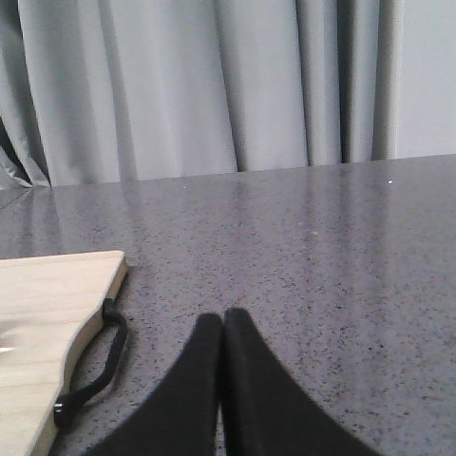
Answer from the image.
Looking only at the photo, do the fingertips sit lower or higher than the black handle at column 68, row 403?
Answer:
higher
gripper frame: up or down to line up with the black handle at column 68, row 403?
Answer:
down
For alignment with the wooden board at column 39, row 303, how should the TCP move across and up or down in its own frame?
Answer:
left by 130 mm, down by 101 mm
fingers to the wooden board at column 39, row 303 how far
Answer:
251 mm
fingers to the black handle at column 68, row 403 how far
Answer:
157 mm
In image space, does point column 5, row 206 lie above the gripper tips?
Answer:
yes
